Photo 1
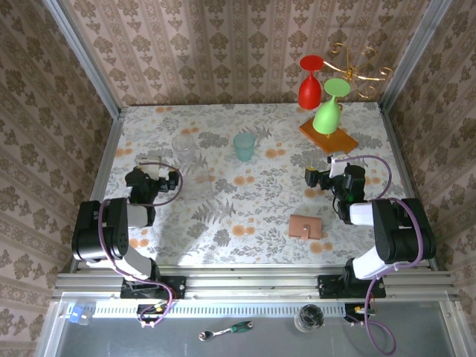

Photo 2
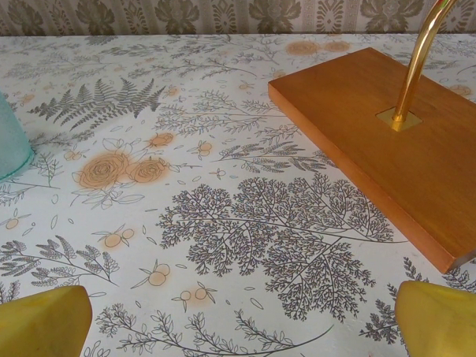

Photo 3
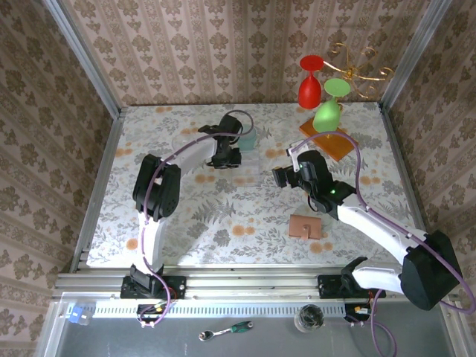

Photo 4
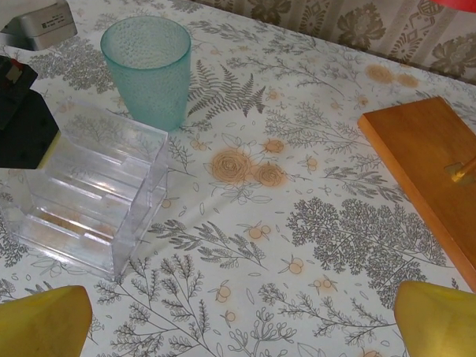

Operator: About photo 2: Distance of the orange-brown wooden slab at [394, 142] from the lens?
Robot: 22.1 centimeters
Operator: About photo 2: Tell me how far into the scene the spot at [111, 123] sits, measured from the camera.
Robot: 31.2 centimeters
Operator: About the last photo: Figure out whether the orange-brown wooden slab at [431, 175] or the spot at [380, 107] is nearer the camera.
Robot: the orange-brown wooden slab at [431, 175]
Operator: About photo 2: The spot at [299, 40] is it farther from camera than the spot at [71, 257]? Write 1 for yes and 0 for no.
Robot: 1
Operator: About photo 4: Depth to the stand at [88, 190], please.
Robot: 29.5 centimeters
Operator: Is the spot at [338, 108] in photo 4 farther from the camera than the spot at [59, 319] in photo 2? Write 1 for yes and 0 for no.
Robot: 1
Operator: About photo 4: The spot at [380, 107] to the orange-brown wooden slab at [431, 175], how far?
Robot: 11.7 centimeters
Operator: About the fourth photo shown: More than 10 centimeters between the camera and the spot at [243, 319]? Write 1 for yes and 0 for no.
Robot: 1
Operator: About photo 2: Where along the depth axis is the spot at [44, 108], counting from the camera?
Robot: 34.9 centimeters
